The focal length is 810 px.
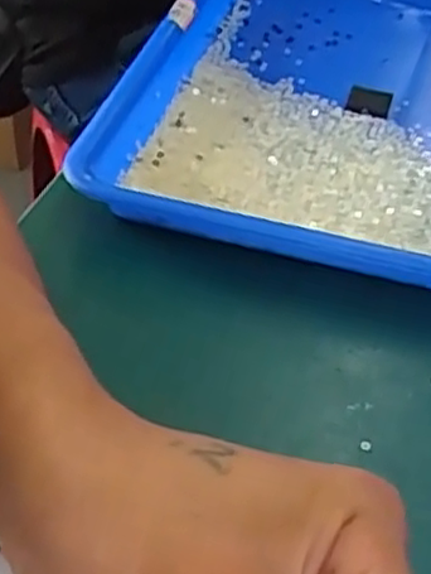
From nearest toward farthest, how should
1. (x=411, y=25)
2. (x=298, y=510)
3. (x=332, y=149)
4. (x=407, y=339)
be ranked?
(x=298, y=510), (x=407, y=339), (x=332, y=149), (x=411, y=25)

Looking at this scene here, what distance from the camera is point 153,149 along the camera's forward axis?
43.5 centimetres

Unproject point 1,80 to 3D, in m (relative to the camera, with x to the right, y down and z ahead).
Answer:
(-0.245, -0.236, 0.976)

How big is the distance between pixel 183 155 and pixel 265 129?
54mm

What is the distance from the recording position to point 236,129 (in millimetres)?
456

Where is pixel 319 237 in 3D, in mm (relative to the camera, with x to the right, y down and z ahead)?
(45, -21, 355)

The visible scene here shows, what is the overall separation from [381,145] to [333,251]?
11.5 cm

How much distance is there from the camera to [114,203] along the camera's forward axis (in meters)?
0.382

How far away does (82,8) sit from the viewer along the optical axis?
2.520 feet

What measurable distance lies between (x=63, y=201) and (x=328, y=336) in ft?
0.456

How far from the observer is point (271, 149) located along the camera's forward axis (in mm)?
441

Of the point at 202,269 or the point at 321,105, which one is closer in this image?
the point at 202,269

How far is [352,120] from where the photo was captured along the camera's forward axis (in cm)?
46.3

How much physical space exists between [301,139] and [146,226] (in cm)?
10.9

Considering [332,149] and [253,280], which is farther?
[332,149]

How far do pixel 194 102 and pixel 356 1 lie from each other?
0.557 ft

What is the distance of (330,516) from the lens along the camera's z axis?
6.68 inches

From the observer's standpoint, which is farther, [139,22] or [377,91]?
[139,22]

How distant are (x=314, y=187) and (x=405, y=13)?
0.716 ft

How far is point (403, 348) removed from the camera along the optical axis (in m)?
0.351

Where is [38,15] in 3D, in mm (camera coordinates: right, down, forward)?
(-170, -260, 824)

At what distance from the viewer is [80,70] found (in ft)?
2.722

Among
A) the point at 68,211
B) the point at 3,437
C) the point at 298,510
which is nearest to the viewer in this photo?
the point at 298,510
